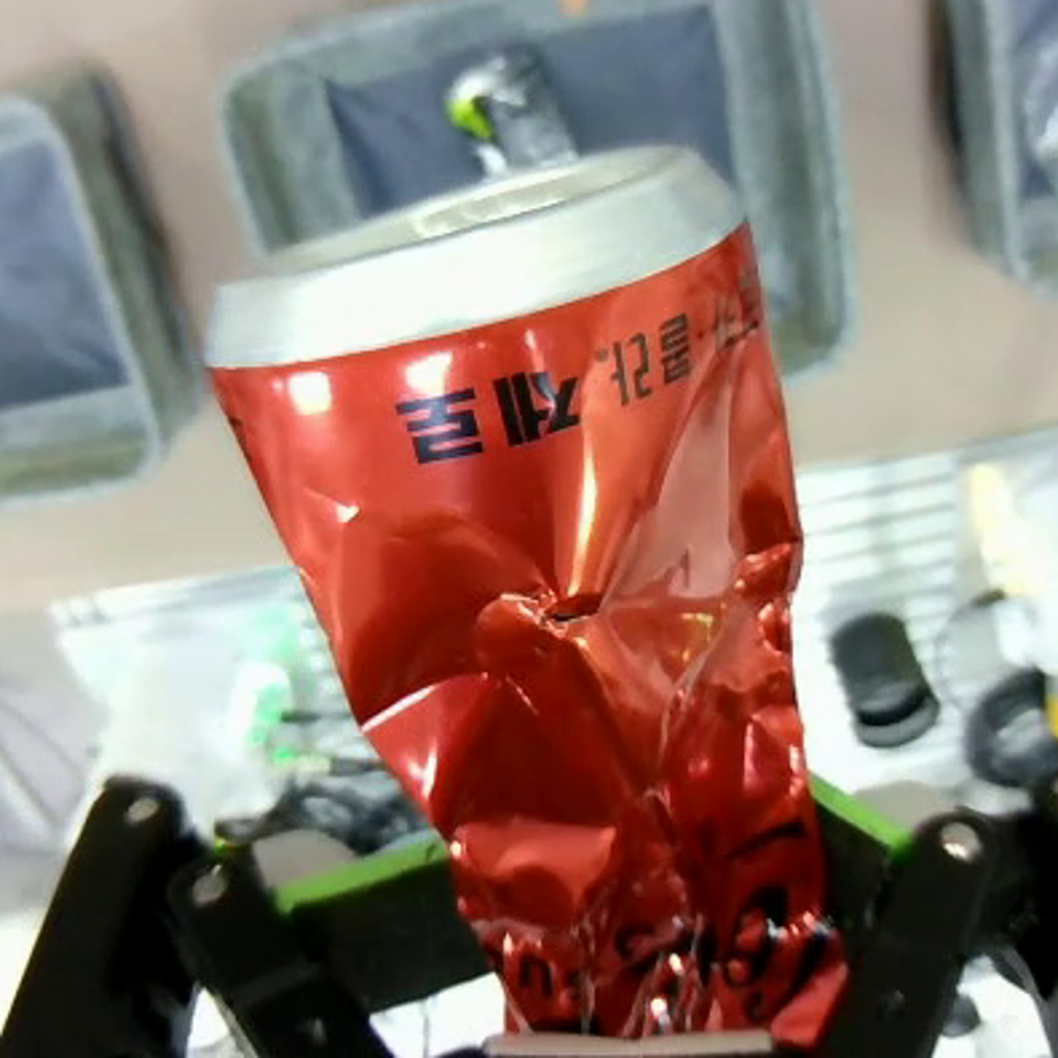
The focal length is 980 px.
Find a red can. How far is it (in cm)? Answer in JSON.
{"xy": [558, 601], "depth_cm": 9.2}
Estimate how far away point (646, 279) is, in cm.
8.6
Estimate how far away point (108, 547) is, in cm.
64.0
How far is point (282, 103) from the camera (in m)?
0.482
